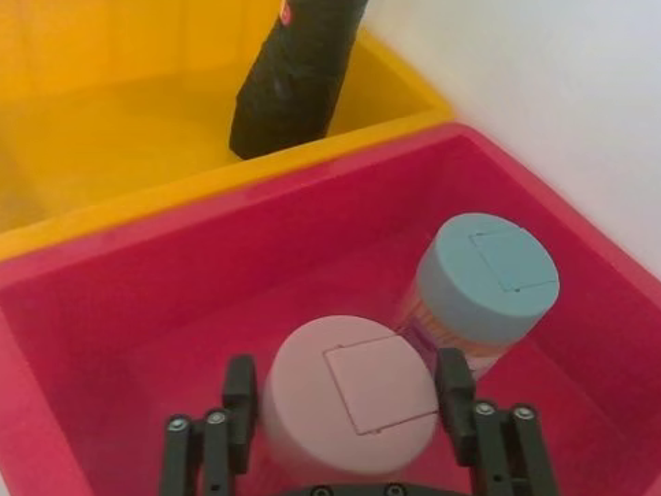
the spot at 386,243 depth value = 29.1 centimeters
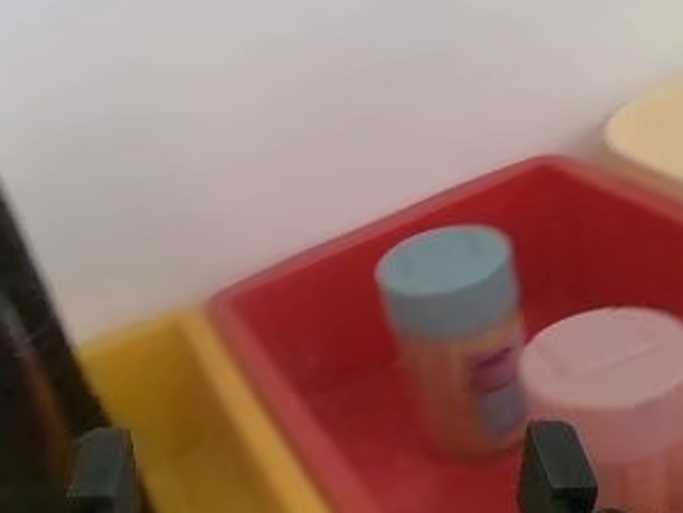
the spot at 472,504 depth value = 34.1 centimeters
